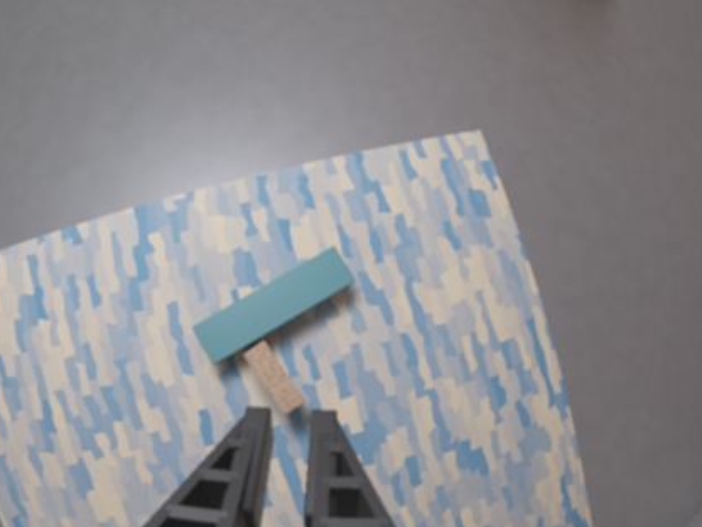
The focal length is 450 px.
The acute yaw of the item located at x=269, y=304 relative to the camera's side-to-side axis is 32 degrees.
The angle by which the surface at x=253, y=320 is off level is 0 degrees.
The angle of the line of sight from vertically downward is 16 degrees.
